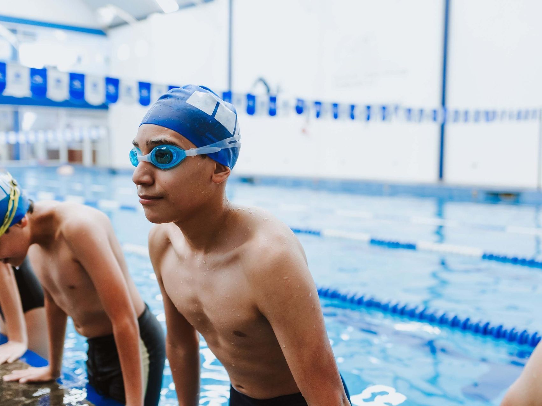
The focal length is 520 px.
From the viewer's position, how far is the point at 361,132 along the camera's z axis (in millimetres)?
15510

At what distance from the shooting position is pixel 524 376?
1.05 m

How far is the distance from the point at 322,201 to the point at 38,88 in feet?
22.4

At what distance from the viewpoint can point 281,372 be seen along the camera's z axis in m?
1.46

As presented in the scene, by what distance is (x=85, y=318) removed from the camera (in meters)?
2.25

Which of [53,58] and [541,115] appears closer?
[541,115]

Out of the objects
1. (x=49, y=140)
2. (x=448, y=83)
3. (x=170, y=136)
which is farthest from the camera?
(x=49, y=140)

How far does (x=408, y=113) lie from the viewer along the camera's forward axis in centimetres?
1263

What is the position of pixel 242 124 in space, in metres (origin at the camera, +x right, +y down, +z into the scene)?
(-1.10, -3.00, 19.88)

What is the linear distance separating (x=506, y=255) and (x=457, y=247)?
666 millimetres

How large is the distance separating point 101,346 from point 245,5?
59.2ft

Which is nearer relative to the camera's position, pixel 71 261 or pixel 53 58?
pixel 71 261

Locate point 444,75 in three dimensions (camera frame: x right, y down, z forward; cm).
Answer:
(455, -333, 1370)

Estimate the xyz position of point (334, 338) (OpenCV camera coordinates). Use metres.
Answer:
(0.51, 1.10, 4.23)

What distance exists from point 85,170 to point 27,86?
1782cm

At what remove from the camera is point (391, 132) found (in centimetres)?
1489

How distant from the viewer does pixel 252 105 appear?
10.2 meters

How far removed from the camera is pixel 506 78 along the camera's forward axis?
12.6 metres

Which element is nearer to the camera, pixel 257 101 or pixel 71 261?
pixel 71 261

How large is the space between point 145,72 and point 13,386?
2281 cm

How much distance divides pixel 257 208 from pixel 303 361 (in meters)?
0.41

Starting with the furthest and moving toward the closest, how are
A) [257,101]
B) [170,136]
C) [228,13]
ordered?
[228,13] → [257,101] → [170,136]

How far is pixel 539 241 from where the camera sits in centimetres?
740
